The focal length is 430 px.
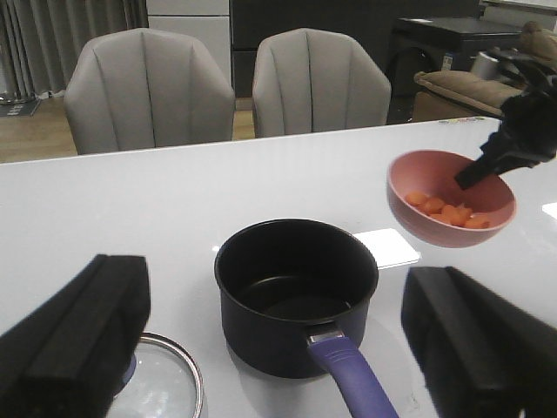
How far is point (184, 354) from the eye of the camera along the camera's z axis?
0.432 metres

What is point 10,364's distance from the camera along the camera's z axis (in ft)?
0.239

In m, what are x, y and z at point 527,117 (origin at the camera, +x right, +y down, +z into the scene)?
(0.239, -0.069, 0.414)

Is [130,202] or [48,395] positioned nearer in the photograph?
[48,395]

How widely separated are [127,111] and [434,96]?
4.043 feet

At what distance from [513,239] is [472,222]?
23.6cm

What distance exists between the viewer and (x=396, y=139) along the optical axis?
98.2 centimetres

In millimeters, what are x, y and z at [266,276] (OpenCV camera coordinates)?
(-16, 109, 538)

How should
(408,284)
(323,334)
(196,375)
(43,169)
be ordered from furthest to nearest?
(43,169) → (196,375) → (323,334) → (408,284)

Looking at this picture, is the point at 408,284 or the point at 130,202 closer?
the point at 408,284

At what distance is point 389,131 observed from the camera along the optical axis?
3.366 feet

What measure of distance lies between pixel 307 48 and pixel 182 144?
20.26 inches

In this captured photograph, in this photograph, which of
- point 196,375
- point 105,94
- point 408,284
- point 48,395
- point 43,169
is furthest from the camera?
point 105,94

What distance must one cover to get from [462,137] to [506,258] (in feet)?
1.550

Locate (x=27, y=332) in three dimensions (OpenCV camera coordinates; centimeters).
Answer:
(-4.7, 2.7, 8.0)

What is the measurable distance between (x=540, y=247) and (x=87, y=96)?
110.5 cm

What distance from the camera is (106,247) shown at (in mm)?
600

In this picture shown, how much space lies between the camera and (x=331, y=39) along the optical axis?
1415mm

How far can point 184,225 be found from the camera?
2.141 feet

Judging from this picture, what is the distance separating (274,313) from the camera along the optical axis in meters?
0.494

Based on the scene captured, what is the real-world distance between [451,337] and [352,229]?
577 mm

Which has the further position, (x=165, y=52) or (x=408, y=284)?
(x=165, y=52)

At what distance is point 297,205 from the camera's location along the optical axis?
716 millimetres
